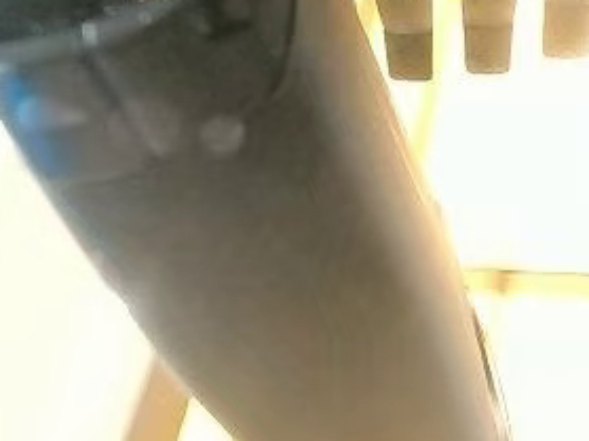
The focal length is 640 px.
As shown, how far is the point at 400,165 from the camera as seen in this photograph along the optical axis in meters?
0.071

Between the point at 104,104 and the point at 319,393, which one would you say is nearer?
the point at 104,104

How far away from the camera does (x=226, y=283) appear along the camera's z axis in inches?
2.70

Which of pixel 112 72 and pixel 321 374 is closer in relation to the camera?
pixel 112 72

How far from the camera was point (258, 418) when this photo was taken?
85 mm

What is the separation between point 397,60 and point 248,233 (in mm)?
106

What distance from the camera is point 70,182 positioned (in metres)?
0.062

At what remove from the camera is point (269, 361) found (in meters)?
0.077

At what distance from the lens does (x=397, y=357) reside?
0.258ft

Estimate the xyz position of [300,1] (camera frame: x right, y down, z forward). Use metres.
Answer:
(0.001, -0.019, 0.057)

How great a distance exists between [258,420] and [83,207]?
37 millimetres

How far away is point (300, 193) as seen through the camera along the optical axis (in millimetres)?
62

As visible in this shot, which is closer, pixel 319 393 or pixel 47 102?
pixel 47 102

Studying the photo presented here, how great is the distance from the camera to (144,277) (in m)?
0.069

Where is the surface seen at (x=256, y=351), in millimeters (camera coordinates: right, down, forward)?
(-4, 15, 76)

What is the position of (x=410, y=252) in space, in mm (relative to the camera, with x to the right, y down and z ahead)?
(13, 4, 72)

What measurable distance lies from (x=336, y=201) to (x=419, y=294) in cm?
1.9

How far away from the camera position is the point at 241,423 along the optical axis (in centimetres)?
8.6

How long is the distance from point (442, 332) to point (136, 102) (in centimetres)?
4.6

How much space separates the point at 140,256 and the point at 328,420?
0.115ft
